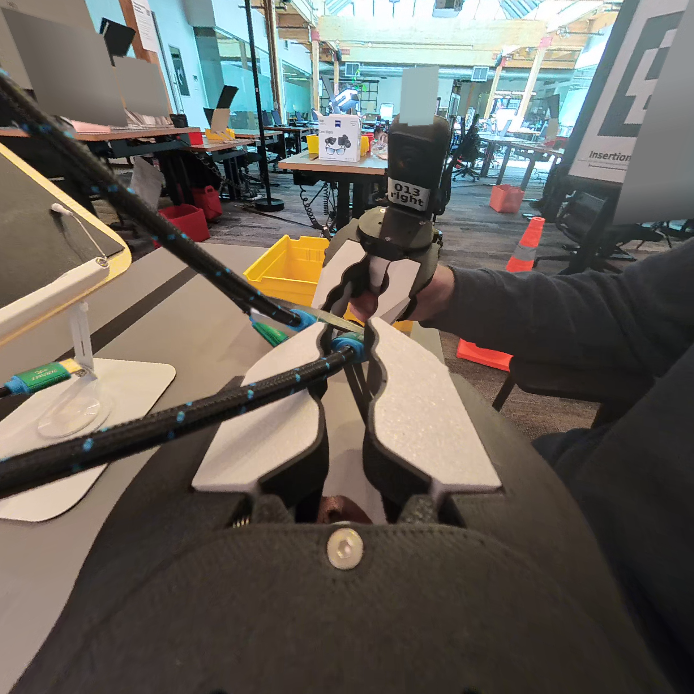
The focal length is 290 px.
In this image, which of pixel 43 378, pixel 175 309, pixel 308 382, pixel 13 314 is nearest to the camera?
pixel 308 382

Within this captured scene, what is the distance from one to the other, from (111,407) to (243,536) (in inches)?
17.72

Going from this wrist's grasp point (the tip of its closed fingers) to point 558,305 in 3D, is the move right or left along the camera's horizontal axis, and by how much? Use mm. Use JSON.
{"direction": "right", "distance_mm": 251}

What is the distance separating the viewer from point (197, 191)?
124.32 inches

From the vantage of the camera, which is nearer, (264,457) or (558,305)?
(264,457)

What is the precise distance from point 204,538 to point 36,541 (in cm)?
37.5

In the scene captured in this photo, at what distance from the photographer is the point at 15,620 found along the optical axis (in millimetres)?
230

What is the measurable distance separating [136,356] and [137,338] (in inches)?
2.03

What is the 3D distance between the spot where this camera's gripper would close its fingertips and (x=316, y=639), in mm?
115

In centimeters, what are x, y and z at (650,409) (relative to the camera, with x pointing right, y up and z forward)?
(27.7, -5.7, 26.6)

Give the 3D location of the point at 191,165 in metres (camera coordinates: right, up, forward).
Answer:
(-1.632, 1.905, 3.054)

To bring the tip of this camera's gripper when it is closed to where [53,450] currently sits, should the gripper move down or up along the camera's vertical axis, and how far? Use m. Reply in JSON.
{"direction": "down", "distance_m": 0.028}

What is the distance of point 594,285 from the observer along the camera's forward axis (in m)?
0.347

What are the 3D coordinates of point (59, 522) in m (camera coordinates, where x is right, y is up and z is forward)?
(-0.281, -0.172, 0.285)

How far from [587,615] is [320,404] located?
0.208 ft

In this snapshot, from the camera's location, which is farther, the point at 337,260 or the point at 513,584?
the point at 337,260

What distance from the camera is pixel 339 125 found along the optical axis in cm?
170.3

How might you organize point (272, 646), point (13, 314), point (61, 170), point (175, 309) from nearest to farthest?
point (272, 646), point (13, 314), point (175, 309), point (61, 170)

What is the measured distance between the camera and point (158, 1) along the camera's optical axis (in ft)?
15.477

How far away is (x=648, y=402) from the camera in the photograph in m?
0.273

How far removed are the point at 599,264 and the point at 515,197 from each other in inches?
85.21

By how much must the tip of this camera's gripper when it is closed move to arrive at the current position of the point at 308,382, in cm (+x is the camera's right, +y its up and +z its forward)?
(-1.2, -2.1, -5.6)

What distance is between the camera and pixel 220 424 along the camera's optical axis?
0.075 metres

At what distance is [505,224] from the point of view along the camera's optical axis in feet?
11.886

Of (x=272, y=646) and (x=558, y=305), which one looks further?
(x=558, y=305)

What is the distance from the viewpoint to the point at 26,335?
0.507 m

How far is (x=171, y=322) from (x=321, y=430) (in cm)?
58.0
